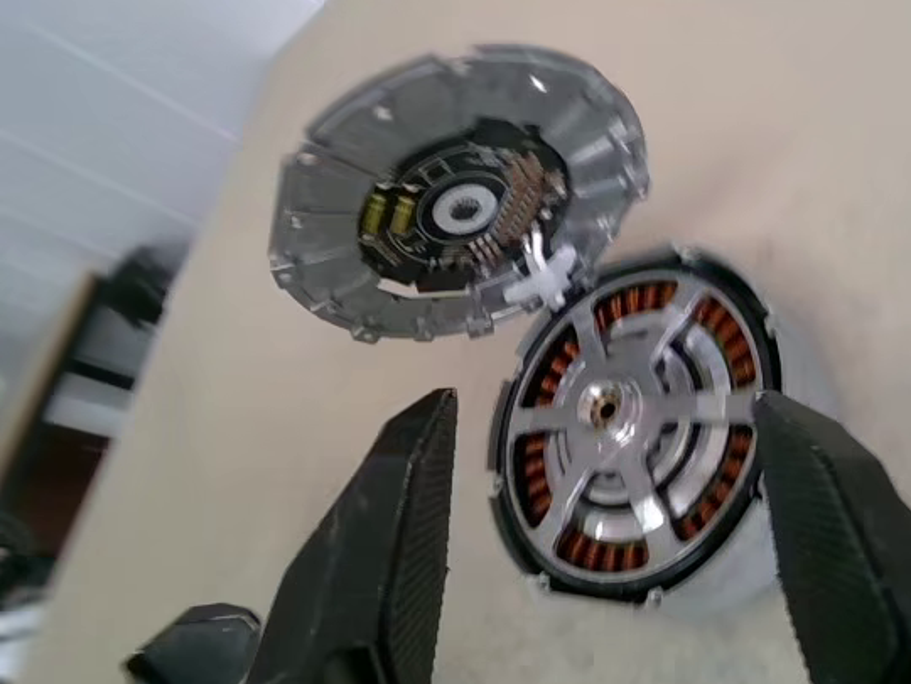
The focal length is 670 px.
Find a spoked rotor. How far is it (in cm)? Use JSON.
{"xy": [631, 426], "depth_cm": 15.8}
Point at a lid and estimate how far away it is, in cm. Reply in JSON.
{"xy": [458, 213], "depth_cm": 16.3}
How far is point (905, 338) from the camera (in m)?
0.14
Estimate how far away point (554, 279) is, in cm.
17.9
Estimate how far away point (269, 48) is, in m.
0.84
